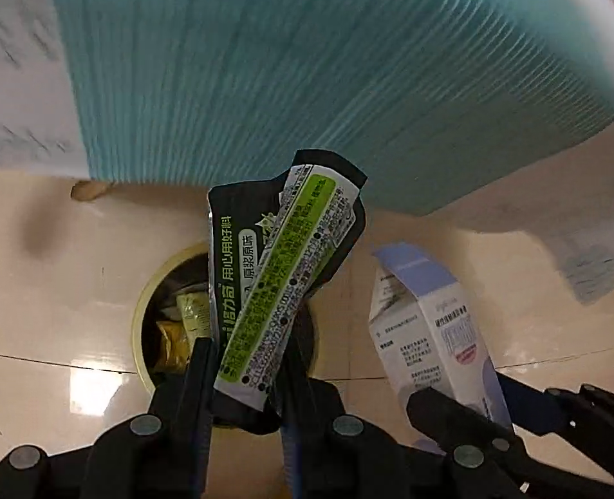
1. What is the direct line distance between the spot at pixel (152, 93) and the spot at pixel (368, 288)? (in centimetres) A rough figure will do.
About 73 cm apart.
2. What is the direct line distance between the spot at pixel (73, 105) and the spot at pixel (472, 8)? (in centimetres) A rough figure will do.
About 16 cm apart.
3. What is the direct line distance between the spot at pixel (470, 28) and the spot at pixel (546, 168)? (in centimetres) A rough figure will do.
About 12 cm apart.
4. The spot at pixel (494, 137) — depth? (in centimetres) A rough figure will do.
About 17 cm from the camera.
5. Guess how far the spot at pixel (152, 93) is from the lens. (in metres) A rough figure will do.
0.14 m.
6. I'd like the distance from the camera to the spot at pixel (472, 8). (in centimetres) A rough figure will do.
The camera is 10 cm from the spot at pixel (472, 8).
